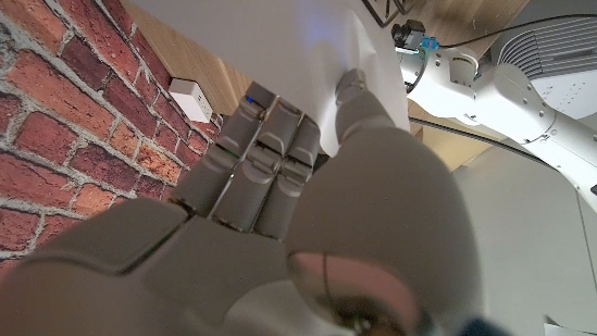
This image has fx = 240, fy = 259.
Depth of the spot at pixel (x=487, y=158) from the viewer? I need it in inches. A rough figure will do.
I'd say 63 in.

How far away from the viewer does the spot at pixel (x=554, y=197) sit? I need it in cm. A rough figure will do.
Its depth is about 115 cm.

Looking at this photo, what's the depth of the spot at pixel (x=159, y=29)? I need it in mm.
Close to 548 mm.

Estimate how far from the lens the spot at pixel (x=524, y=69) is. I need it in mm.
I'd say 858 mm.

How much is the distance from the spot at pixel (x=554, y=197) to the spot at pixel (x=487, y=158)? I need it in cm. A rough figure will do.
Roughly 49 cm in a straight line.

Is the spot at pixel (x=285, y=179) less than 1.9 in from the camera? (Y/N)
N

